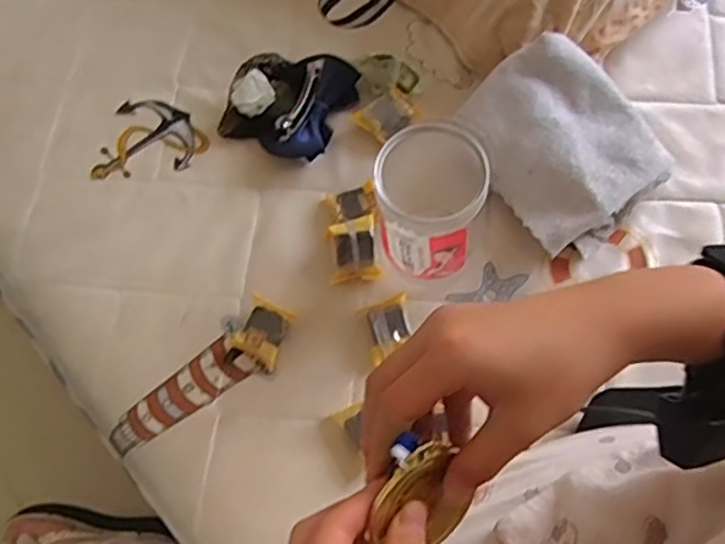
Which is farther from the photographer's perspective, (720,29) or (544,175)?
(720,29)

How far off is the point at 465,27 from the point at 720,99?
0.255 m

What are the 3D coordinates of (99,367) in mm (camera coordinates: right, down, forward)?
(-222, 82, 580)

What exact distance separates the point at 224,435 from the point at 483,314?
0.317m

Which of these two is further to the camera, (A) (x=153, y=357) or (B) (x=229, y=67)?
(B) (x=229, y=67)

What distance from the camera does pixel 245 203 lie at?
64.1cm

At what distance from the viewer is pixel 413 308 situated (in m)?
0.574

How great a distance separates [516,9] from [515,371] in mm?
421

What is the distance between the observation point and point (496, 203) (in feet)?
1.950

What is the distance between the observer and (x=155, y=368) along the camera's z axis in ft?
1.892

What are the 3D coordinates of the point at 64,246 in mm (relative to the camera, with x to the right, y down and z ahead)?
(-268, -22, 625)

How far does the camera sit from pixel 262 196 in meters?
0.642

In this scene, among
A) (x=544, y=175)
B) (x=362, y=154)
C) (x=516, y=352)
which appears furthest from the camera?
(x=362, y=154)

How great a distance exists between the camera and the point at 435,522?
0.316m

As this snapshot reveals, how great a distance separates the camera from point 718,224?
59.6 centimetres

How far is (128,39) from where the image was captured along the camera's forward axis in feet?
2.317

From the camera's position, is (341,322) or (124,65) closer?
(341,322)

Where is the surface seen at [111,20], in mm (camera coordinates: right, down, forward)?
(-253, -254, 716)

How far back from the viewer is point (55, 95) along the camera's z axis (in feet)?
2.238

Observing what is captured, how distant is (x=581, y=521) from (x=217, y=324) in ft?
1.121

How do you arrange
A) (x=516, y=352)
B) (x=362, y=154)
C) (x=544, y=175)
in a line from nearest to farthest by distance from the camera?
(x=516, y=352), (x=544, y=175), (x=362, y=154)

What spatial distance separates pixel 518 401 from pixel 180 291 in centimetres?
38.9
